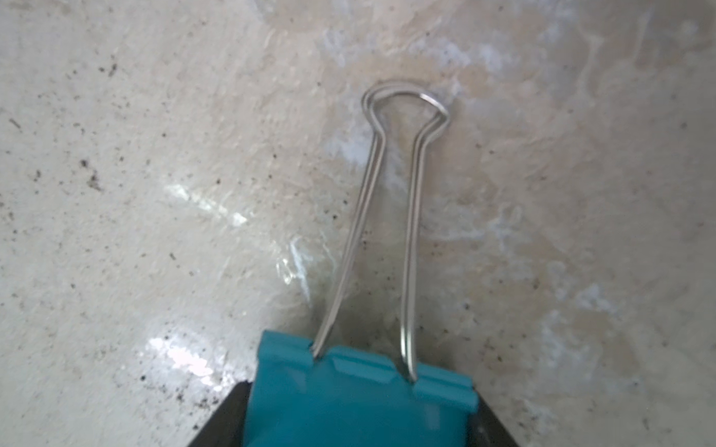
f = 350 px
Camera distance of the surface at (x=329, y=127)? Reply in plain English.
The depth is 9.6 cm.

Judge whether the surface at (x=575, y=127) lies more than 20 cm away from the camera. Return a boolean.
false

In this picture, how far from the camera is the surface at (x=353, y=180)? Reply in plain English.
Depth: 9.7 cm.

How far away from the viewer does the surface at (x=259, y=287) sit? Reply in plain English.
That's 10.2 cm.

